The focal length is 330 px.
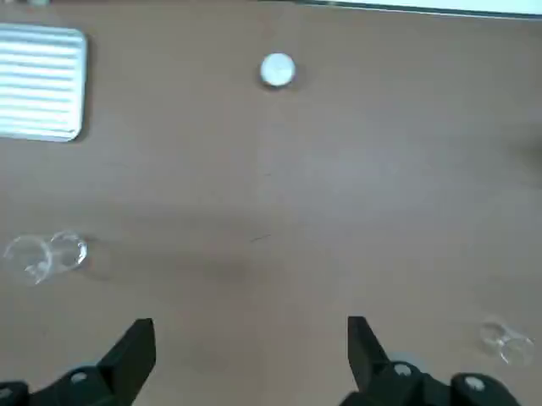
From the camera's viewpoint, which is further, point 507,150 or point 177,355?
point 177,355

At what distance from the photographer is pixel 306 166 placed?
57.4 cm

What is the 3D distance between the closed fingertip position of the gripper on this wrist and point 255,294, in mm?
446

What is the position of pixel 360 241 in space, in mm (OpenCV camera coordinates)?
(154, 65, 571)

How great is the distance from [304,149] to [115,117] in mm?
348

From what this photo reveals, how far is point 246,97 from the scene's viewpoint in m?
0.58

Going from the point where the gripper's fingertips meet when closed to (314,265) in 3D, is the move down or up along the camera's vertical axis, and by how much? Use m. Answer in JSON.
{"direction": "down", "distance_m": 0.053}

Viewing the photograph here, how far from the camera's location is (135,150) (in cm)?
59.4

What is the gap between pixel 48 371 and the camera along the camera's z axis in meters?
0.62

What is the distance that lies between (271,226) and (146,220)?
0.23 m

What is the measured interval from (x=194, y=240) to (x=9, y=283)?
1.216 ft

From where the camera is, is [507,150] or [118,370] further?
[507,150]

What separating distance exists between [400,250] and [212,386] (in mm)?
420

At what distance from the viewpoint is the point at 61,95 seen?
0.60 m

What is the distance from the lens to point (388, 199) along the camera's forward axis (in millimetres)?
566

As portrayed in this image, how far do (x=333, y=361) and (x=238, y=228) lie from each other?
0.29 m

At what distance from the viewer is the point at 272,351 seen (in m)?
0.59

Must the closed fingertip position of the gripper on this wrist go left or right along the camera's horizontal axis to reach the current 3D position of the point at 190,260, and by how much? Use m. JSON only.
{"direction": "left", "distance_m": 0.140}

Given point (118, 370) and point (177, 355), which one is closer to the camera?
point (118, 370)

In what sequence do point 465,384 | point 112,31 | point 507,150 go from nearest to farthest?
point 465,384, point 507,150, point 112,31

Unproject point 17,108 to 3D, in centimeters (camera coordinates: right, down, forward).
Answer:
(-47.2, -17.8, 60.3)

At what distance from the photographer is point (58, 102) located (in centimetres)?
59.8

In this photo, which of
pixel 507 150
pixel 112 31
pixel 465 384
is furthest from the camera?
pixel 112 31

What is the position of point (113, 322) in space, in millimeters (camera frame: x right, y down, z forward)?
(-295, 221, 608)

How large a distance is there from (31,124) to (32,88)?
2.63 inches

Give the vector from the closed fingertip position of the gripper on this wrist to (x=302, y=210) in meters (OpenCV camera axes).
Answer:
(0.062, -0.045, 0.421)

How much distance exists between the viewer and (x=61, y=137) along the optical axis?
0.60 metres
